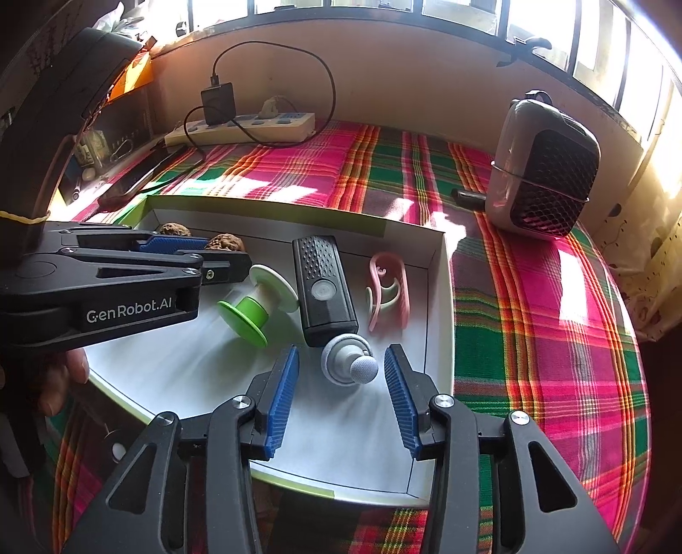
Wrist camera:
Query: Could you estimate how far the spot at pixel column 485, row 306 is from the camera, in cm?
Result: It's about 16.1 centimeters away.
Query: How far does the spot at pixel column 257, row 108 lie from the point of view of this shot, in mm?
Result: 386 millimeters or so.
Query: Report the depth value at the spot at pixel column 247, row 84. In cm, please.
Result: I'd estimate 35.0 centimeters.
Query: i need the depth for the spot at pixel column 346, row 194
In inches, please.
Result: Depth: 9.1 inches.
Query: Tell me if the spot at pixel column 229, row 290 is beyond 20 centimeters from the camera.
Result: No
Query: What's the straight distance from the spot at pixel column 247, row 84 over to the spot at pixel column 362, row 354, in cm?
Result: About 49.3 centimeters.
